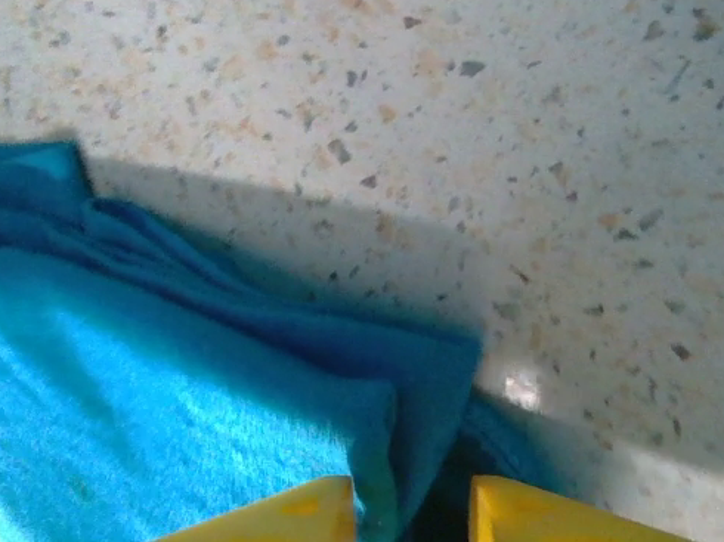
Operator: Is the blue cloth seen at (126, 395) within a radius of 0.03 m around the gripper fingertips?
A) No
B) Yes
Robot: A
